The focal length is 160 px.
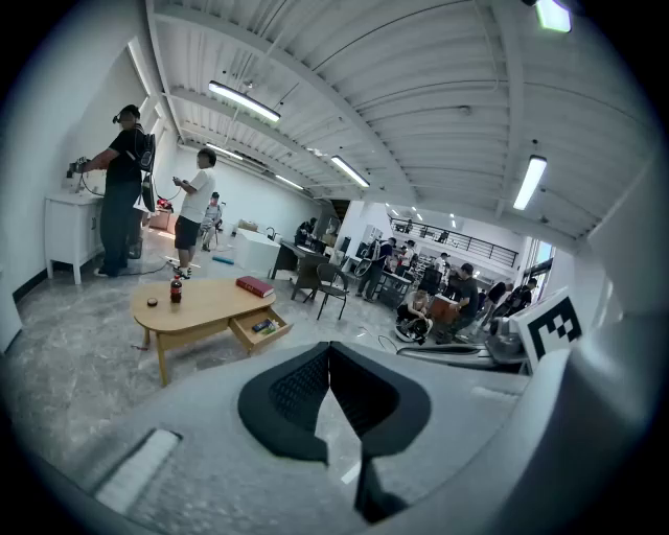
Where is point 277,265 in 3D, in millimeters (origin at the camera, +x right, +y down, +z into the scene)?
(-952, 7, 2745)

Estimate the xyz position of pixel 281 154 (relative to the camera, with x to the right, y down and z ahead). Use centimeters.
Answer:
(-139.0, -316.6, 384.2)

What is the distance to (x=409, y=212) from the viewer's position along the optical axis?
190.80 inches

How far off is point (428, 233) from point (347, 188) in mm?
3064

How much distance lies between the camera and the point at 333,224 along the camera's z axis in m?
5.339

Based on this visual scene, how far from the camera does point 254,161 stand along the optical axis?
14.345 ft

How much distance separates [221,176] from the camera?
414.5 centimetres

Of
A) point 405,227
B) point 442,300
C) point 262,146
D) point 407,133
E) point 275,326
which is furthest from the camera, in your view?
point 405,227

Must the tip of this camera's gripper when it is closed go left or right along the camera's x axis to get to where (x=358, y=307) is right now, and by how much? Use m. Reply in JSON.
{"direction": "right", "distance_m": 0.518}

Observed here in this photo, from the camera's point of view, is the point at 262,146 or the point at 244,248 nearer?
the point at 244,248

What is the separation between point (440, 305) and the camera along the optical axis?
112.53 inches

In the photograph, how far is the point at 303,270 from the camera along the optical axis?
7.416 ft

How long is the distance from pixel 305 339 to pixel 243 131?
466.4 cm

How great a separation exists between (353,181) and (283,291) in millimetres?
3686

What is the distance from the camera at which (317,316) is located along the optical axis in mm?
2135

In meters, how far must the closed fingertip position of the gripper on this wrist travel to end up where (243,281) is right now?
1.284

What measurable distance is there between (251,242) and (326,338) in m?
2.079

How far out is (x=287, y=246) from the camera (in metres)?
2.519

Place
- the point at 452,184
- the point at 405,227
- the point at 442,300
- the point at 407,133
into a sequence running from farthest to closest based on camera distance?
1. the point at 405,227
2. the point at 442,300
3. the point at 452,184
4. the point at 407,133

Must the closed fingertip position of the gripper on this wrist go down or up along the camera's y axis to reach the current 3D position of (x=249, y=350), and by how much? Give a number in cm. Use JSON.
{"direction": "down", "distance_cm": 43.8}

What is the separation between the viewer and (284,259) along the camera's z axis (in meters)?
2.797

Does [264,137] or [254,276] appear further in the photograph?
[264,137]

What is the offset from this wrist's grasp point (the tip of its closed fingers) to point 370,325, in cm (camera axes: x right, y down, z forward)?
(62.8, 91.0, 229.5)

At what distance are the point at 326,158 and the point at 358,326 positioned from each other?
373.9cm

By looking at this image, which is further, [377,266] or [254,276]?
[377,266]

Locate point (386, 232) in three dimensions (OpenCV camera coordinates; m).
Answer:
(1.981, -1.186, 5.426)

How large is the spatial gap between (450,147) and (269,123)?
3.289 meters
